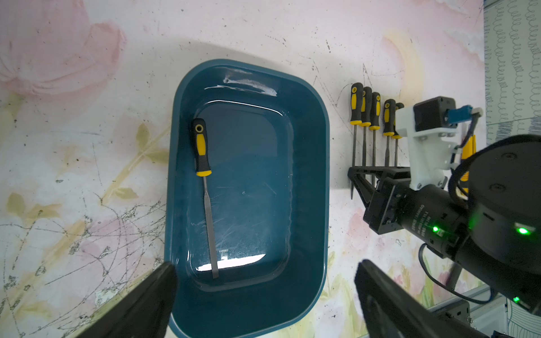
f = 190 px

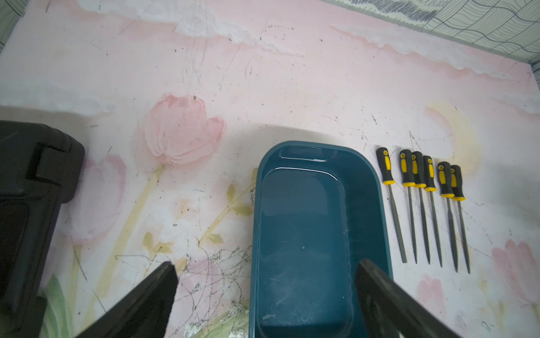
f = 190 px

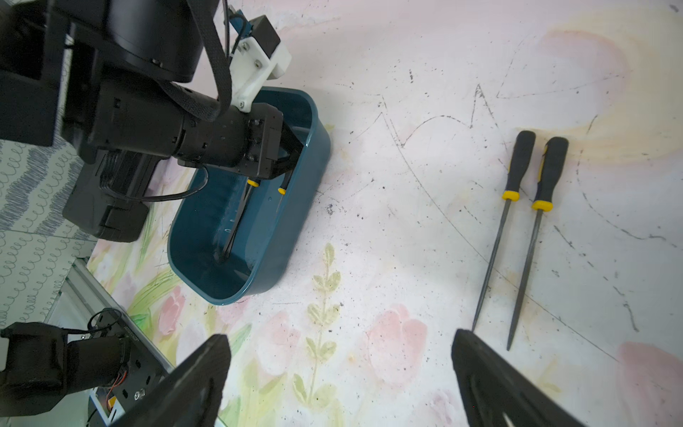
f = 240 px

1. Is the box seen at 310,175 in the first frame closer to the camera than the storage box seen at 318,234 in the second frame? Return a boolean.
True
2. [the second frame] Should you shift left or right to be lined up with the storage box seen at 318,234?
Right.
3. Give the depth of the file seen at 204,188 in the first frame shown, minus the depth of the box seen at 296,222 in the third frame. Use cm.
-6.5 cm.
